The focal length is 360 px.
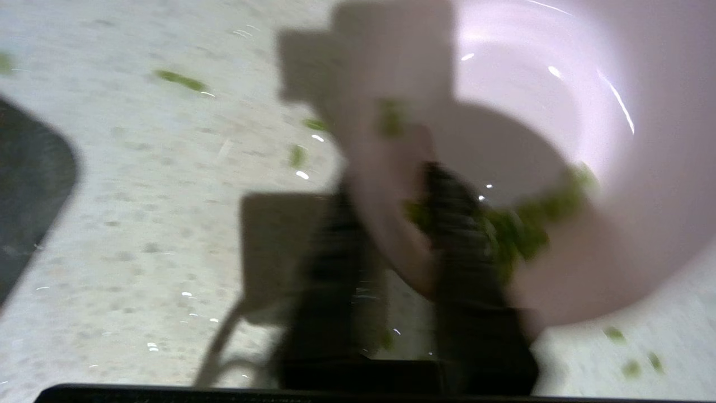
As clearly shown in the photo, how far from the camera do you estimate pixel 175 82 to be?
0.490 feet

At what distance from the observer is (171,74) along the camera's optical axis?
14.9 centimetres

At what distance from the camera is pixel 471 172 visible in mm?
158

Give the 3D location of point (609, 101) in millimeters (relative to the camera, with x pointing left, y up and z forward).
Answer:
(-112, 46, 161)

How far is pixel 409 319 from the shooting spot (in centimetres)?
16.0

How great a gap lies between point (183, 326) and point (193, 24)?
12.9cm

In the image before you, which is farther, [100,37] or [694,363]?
[694,363]

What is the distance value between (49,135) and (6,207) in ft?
0.119

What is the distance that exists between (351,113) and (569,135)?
0.099m

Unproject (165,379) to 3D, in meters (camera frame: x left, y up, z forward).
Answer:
(0.088, -0.079, 0.164)

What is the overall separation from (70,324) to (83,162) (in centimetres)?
7.1

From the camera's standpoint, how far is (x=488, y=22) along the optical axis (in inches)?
6.03

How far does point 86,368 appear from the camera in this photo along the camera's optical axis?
0.524 ft

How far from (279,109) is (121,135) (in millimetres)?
66

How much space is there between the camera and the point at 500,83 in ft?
0.523

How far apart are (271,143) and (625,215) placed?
0.523ft

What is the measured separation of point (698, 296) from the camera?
0.618 ft

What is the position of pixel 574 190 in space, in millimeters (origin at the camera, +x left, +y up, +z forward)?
(-99, 7, 167)

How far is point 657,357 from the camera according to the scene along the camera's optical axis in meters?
0.191
